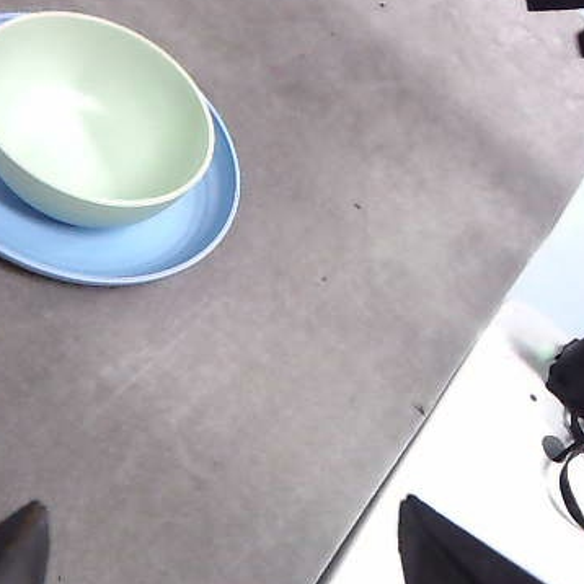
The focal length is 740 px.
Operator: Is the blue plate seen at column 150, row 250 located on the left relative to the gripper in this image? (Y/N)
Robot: Y
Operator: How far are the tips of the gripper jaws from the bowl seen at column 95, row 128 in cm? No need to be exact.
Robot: 40 cm
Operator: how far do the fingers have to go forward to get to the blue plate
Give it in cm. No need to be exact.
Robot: 33 cm
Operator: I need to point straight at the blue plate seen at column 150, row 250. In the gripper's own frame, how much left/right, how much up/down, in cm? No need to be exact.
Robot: 5 cm left; 3 cm down
